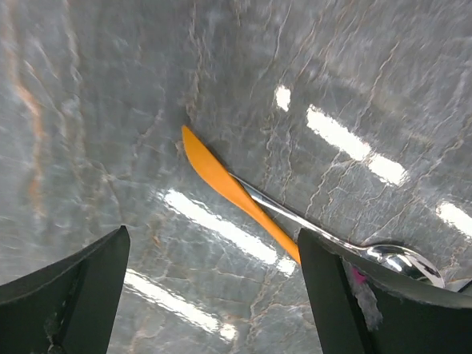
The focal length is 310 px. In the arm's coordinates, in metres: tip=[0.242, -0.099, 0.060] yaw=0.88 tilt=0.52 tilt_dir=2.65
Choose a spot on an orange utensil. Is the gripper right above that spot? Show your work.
Orange utensil: pixel (206, 165)
Where the gripper would land: (222, 198)
Offset right in the picture ≈ -0.009 m
Offset up in the picture ≈ 0.021 m
Picture right, in the arm's axes = (cos(yaw), sin(yaw)) = (cos(0.88), sin(0.88)) = (0.637, 0.771)
Picture up, in the arm's axes = (-sin(yaw), cos(yaw)) = (-0.771, 0.637)
Move = offset right * picture right + offset up * picture up = -0.009 * (0.637, 0.771) + 0.021 * (-0.771, 0.637) = (-0.022, 0.006) m
Goal = tip + move = (0.242, -0.099) + (-0.022, 0.006) = (0.220, -0.093) m
Distance to move = sqrt((-0.022)^2 + 0.006^2) = 0.023 m
Lined up (within 0.02 m)? 0.023 >= 0.02, so no
